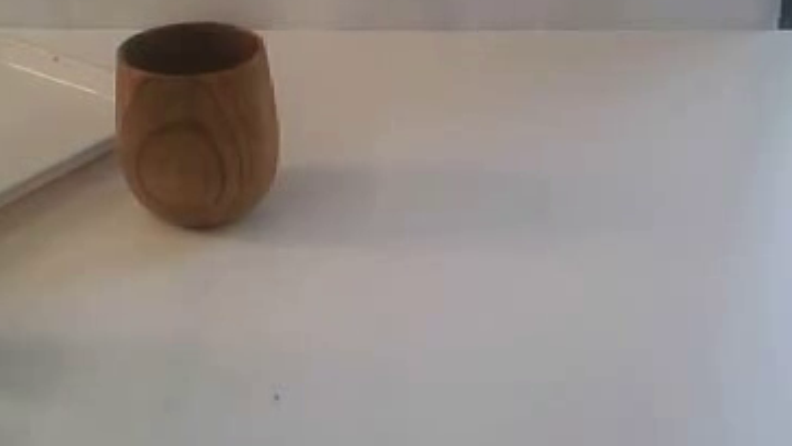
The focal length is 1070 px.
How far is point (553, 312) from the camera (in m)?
0.434
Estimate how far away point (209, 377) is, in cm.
40.8
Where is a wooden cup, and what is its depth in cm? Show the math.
Location: (194, 90)
Edge pixels: (117, 128), (278, 121)
Size in pixels = √((278 − 117)² + (128 − 121)²) = 161 px
Physical size ≈ 7.3 cm
Distance from the camera = focal length × physical size ÷ size in pixels = 1070 × 7.3 ÷ 161 = 48.5 cm
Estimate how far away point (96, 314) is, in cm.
44.7
